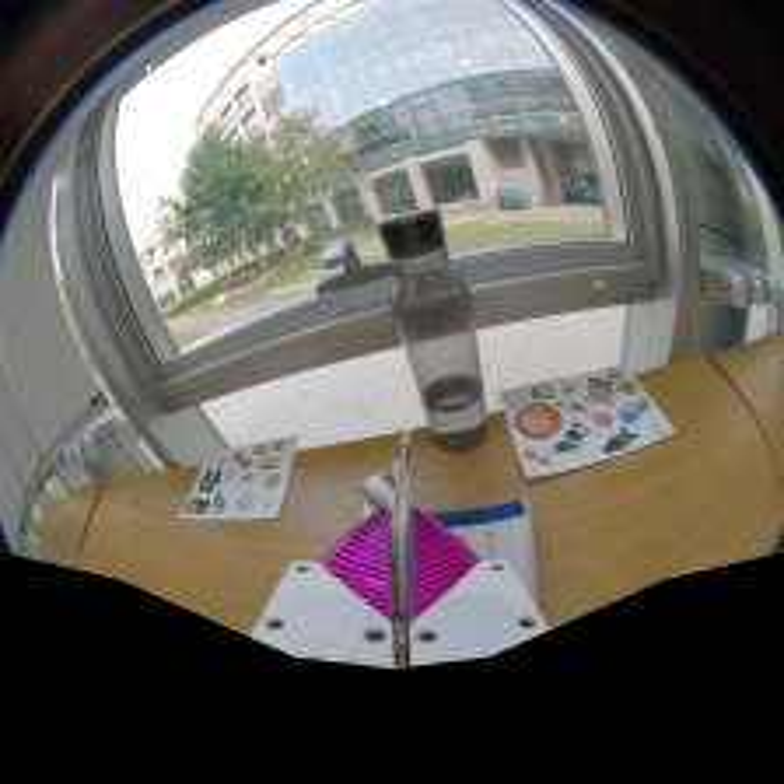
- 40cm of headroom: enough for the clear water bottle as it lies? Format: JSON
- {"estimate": true}
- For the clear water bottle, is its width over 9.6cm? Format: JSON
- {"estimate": false}
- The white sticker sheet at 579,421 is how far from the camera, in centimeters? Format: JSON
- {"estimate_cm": 31.4}
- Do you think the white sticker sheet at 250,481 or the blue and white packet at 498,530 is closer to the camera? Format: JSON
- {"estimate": "blue and white packet"}
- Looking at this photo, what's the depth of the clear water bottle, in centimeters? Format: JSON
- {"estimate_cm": 24.2}
